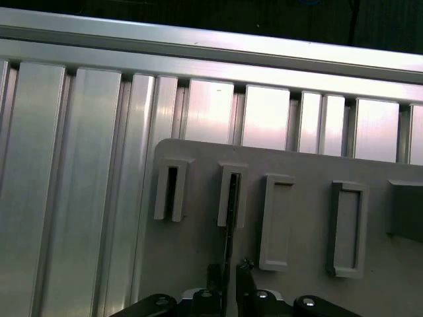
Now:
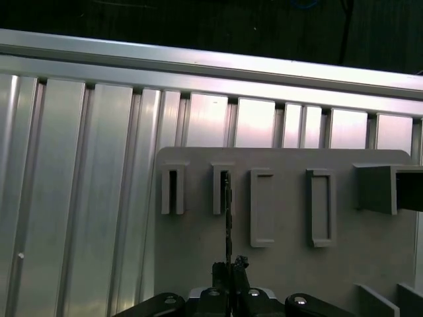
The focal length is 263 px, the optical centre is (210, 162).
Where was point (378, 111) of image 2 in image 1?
[412, 102]
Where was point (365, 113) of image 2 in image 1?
[397, 104]
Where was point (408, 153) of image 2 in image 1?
out of view
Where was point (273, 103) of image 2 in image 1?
[287, 92]
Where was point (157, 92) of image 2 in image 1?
[150, 78]
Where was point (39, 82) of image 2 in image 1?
[10, 67]
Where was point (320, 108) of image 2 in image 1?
[343, 98]
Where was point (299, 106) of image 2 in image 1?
[318, 95]
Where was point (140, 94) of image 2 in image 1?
[130, 81]
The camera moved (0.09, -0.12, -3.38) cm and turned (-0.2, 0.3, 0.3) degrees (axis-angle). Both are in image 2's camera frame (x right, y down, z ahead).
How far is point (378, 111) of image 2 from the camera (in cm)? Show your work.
Same point in image 1: (412, 102)
Lens distortion: small
Without the rotation = (412, 102) rotated by (0.2, -0.3, -0.3) degrees = (410, 100)
Disparity in x = 410 - 378 = 32 px
Pixels from centre = 410 - 210 = 200 px
Depth = (focal length × move right - pixels from centre × move ahead) / disparity = (263 × 0.09 - 200 × (-3.38)) / 32 = (23.67 - (-676)) / 32 = 699.67 / 32 = 21.9 cm
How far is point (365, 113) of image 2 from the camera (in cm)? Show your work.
Same point in image 1: (397, 104)
Lens distortion: small
Without the rotation = (397, 104) rotated by (0.2, -0.3, -0.3) degrees = (395, 102)
Disparity in x = 395 - 365 = 30 px
Pixels from centre = 395 - 210 = 185 px
Depth = (focal length × move right - pixels from centre × move ahead) / disparity = (263 × 0.09 - 185 × (-3.38)) / 30 = (23.67 - (-625.3)) / 30 = 648.97 / 30 = 21.6 cm
